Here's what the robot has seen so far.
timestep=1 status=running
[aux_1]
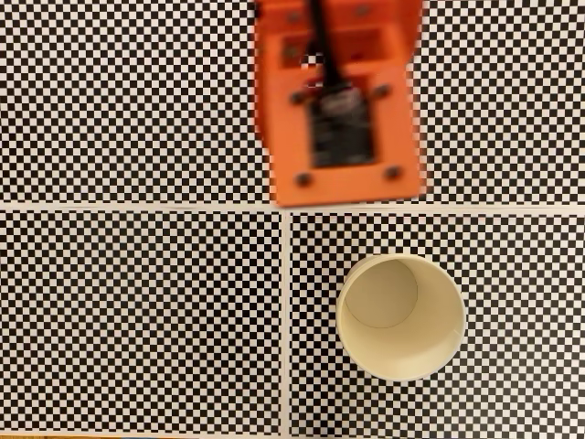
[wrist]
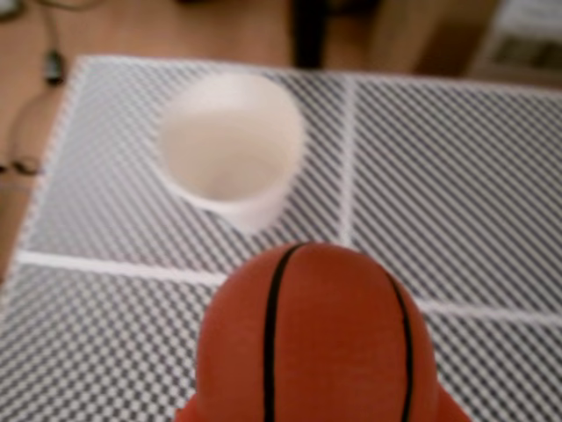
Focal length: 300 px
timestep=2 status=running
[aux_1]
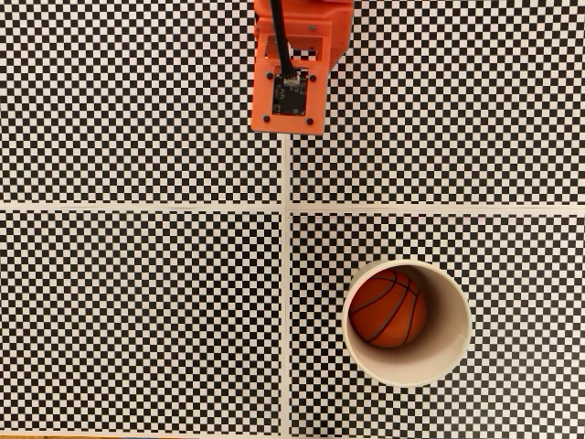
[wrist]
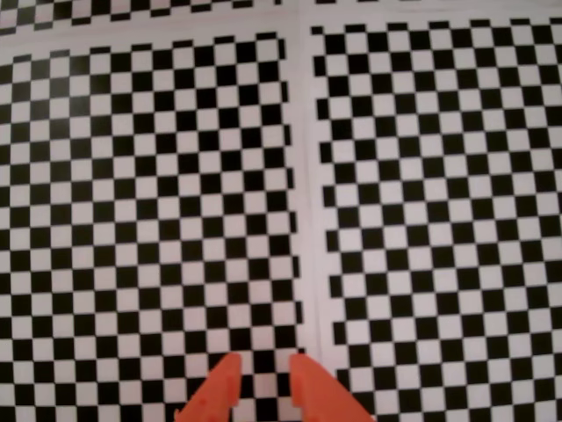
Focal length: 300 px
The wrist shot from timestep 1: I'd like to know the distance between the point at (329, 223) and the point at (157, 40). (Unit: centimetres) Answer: Around 111.3 cm
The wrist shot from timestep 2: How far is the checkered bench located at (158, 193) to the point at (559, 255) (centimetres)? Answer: Around 11.9 cm
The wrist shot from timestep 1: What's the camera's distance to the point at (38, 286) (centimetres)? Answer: Around 24.5 cm
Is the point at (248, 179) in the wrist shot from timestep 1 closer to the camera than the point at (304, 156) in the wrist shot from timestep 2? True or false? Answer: False
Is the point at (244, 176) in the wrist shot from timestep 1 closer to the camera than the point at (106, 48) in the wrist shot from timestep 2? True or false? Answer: False
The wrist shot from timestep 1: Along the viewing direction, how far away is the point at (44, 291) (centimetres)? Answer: Around 24.3 cm
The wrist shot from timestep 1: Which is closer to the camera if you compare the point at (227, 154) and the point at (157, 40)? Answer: The point at (227, 154)
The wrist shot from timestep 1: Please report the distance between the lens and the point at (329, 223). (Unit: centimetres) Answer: Around 25.5 cm
